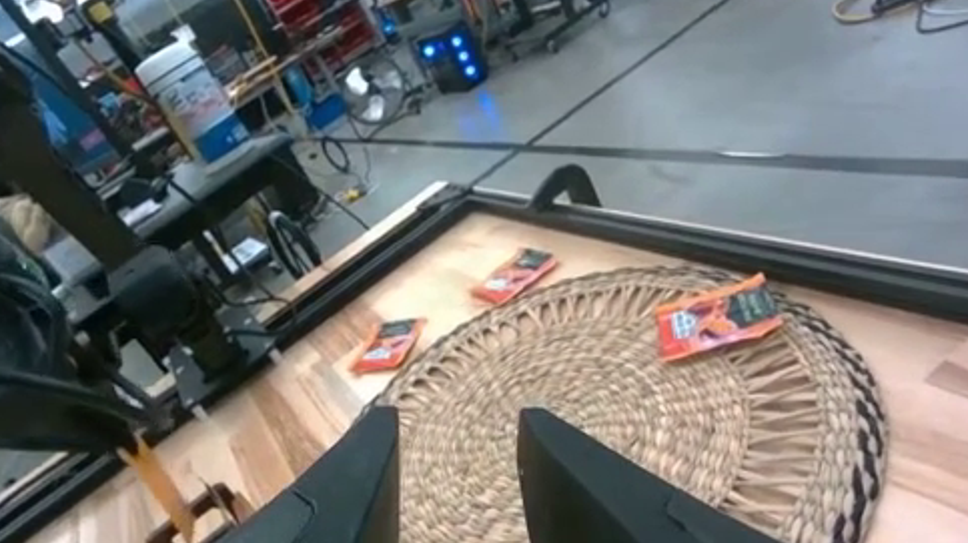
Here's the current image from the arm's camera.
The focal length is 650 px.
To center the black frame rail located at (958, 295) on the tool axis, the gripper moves 303 millimetres right and 59 millimetres down.
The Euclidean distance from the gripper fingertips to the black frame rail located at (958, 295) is 396 millimetres.
